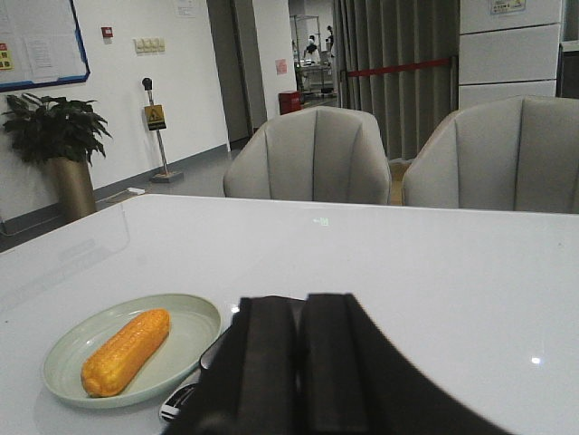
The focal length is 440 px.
In three-dimensional space, how far apart are the surface at column 349, row 289 and the surface at column 123, row 406 (m)?

From the surface at column 349, row 289 to the surface at column 123, row 406 it is 0.318 meters.

what is distance of the surface at column 469, row 230 to the camera
(Unit: m)

The depth of the surface at column 469, row 230 is 0.760 meters.

Where along the depth axis is the surface at column 557, row 210, counting from the camera (m)?

The camera is separated from the surface at column 557, row 210 by 0.998 meters.

How far would I have to move to get from the surface at column 469, row 230 to the surface at column 221, row 377 in a straight line (m)?

The surface at column 469, row 230 and the surface at column 221, row 377 sit about 0.754 meters from each other.

please estimate depth for the surface at column 566, row 314
(Unit: m)

Along the camera's viewing axis, the surface at column 566, row 314 is 0.513 meters out.

Please tell me the depth of the surface at column 349, row 289 as seen from the camera. (Unit: m)

The distance between the lens and the surface at column 349, row 289 is 0.620 meters.

How far is the surface at column 465, row 321 from where the picture was taken (m)?

The photo places the surface at column 465, row 321 at a depth of 0.522 meters.

Tell me: the surface at column 221, row 377 or the surface at column 123, row 406, which is nearer the camera?

Of the two, the surface at column 221, row 377 and the surface at column 123, row 406, the one nearest the camera is the surface at column 221, row 377.

